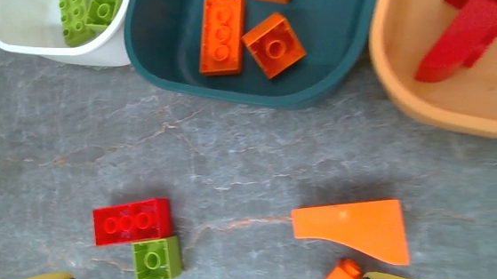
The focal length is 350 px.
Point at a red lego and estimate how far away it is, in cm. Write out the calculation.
Position in the image: (142, 220)
Endpoints: (94, 227), (170, 217)
Size in the image = √((170 - 94)² + (227 - 217)²) = 77 px
Actual size ≈ 6.7 cm
Distance from the camera = focal length × actual size / size in the image = 350 × 6.7 / 77 = 30.5 cm
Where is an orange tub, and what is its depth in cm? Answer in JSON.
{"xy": [412, 14], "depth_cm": 23.5}
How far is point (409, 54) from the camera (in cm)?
23.4
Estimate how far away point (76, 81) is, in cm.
34.8
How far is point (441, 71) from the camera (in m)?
0.206
